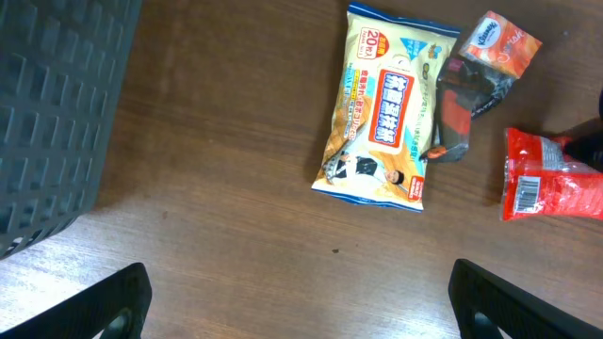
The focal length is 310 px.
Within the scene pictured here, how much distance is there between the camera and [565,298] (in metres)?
0.39

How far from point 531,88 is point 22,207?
0.56m

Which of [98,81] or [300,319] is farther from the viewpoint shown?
[300,319]

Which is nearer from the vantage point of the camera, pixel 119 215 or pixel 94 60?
pixel 94 60

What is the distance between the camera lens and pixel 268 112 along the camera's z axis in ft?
1.25

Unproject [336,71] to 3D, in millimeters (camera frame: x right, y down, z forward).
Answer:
(43, -124, 382)

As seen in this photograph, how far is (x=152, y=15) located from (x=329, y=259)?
37.4 cm

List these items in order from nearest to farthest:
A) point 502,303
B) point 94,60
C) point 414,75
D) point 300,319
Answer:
1. point 502,303
2. point 94,60
3. point 414,75
4. point 300,319

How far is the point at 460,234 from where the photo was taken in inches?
15.26

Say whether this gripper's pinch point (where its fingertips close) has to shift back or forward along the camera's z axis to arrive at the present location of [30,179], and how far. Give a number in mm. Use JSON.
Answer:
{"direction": "forward", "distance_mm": 157}

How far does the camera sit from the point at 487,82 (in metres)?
0.36

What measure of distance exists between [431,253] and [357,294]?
10.7cm

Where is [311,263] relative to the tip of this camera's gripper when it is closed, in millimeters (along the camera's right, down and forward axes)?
(12, 82, 288)

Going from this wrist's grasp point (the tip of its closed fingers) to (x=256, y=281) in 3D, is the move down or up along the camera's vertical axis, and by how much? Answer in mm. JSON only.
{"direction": "down", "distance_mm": 104}

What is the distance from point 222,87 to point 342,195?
0.20 metres

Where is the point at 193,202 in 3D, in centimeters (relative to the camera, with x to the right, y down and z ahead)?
(-13.5, 4.0, 37.8)

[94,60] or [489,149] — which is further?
[489,149]

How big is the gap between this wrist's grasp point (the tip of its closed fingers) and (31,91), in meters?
0.26

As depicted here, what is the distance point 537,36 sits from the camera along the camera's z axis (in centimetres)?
38.8

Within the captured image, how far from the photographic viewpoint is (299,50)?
1.248ft

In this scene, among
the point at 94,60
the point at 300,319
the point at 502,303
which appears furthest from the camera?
the point at 300,319

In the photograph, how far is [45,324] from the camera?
0.06 meters

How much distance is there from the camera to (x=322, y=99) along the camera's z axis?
0.38 meters

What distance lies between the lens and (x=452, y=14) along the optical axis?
385 mm

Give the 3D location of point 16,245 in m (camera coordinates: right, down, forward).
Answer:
(-0.253, 0.066, 0.268)

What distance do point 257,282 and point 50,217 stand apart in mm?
228

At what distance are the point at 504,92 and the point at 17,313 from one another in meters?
0.64
